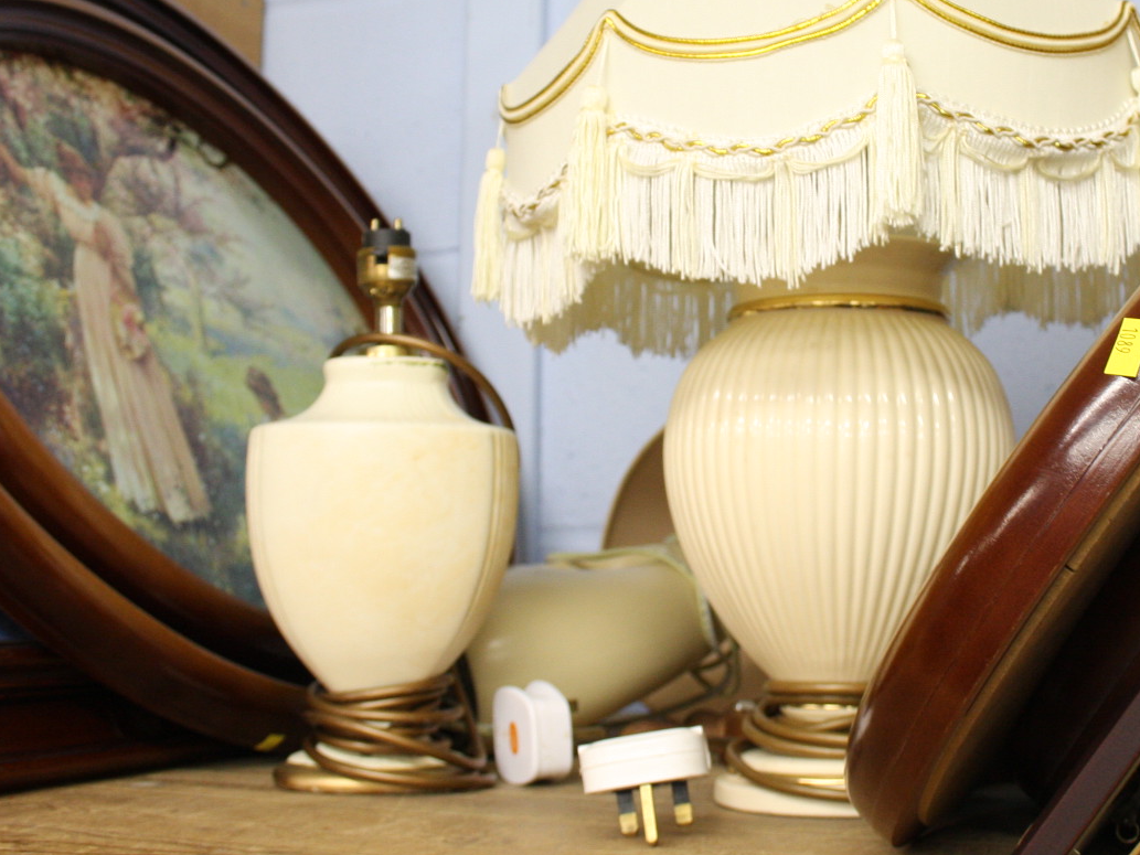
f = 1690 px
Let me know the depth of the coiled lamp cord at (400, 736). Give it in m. about 0.734 meters
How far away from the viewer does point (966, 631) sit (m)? about 0.513 meters
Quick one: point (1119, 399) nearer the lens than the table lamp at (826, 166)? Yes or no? yes
